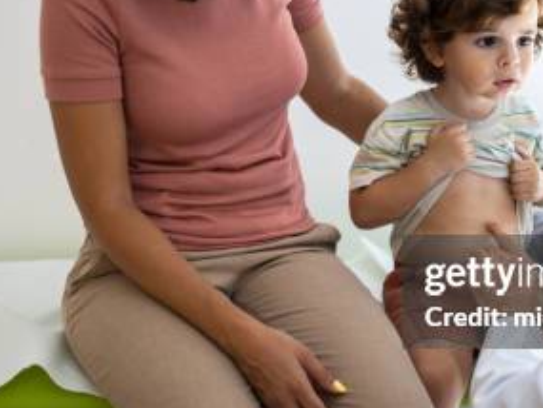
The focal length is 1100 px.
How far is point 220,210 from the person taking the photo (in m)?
1.70

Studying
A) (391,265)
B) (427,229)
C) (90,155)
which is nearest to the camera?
(90,155)

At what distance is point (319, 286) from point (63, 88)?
0.48 m

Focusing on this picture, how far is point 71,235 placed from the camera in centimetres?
243

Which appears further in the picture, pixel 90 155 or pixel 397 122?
pixel 397 122

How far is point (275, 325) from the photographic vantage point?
162 cm

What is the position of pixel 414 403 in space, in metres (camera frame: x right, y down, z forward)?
(0.20, 0.27, 1.52)

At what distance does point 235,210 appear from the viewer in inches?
67.6

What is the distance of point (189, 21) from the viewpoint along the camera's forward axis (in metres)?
1.60

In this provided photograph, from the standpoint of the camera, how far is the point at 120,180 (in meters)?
1.57

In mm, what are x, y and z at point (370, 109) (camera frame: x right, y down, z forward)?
(179, -171, 1976)

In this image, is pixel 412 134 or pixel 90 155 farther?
pixel 412 134

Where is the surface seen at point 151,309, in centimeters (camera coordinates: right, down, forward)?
(-17, 15, 158)

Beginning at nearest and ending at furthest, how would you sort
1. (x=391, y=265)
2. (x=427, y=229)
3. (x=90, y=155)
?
(x=90, y=155)
(x=427, y=229)
(x=391, y=265)

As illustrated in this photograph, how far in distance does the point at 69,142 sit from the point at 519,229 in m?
0.79

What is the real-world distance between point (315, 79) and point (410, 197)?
0.32 meters

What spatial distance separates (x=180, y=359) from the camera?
1.49 metres

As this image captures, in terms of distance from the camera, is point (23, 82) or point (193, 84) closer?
point (193, 84)

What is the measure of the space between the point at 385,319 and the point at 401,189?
23 cm

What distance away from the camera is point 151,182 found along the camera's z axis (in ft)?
5.45

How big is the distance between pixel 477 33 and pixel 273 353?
0.66m

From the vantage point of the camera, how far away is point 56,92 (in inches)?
60.3

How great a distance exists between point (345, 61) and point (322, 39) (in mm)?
506
